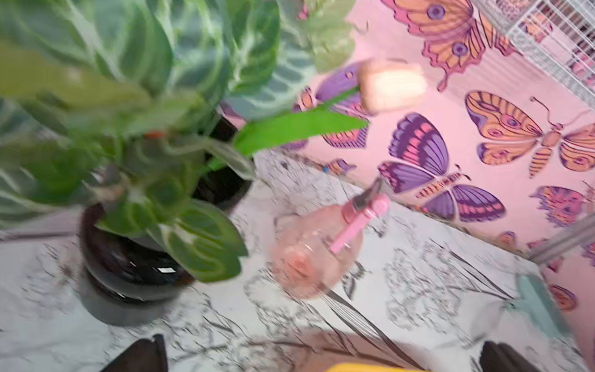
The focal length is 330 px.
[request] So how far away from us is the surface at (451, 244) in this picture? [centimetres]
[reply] The depth is 64.4 centimeters.
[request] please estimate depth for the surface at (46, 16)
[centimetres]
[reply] Approximately 11.0 centimeters.
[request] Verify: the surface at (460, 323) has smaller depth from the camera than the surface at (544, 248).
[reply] yes
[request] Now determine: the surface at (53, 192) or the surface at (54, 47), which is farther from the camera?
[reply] The surface at (53, 192) sits farther back.
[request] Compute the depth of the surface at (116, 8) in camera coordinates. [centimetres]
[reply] That's 11.8 centimeters.
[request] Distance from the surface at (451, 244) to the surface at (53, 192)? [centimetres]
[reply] Around 65.2 centimeters, point to point.
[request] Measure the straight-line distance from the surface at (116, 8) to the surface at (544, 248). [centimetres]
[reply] About 98.5 centimeters.
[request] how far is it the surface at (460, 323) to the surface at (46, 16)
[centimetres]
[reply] I'd say 59.3 centimeters.
